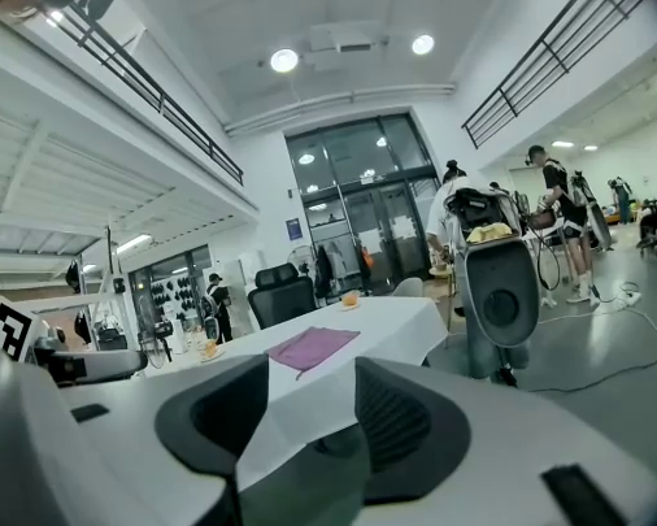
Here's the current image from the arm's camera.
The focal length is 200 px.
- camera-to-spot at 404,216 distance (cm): 454
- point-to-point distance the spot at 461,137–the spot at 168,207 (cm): 679
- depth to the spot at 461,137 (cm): 419
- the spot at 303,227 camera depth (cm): 426
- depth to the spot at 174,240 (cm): 418
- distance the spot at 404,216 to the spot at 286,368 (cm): 467
